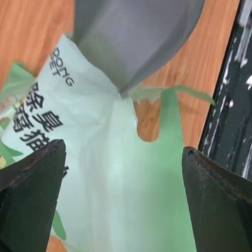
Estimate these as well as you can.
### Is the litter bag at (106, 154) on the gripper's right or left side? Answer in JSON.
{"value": "left"}

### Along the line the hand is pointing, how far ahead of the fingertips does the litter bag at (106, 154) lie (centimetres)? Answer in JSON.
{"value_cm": 3.7}

